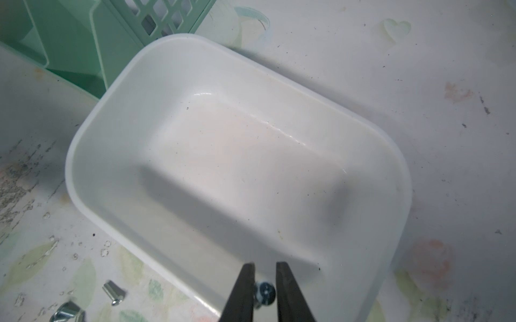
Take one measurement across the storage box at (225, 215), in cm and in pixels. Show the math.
Actual size ≈ 16.8 cm
Edge pixels: (185, 293), (296, 83)
Apparent size = √((296 - 185)² + (293 - 83)²) = 238 px
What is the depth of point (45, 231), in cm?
20.1
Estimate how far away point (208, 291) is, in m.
0.123
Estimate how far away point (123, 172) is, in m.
0.193
